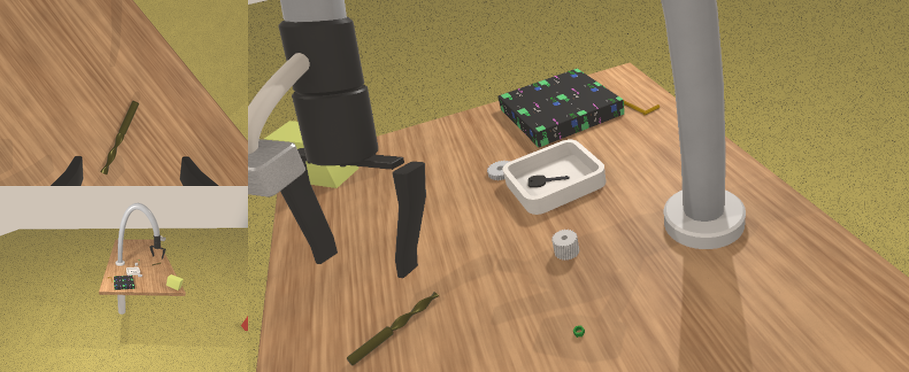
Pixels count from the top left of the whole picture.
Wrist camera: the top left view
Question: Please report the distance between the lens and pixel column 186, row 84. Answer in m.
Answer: 0.225

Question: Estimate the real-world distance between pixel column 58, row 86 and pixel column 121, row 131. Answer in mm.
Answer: 107

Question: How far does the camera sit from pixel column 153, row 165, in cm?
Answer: 21.7

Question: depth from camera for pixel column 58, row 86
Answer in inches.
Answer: 8.6

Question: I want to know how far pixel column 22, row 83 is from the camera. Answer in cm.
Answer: 21.8

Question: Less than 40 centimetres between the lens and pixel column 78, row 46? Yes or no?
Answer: yes

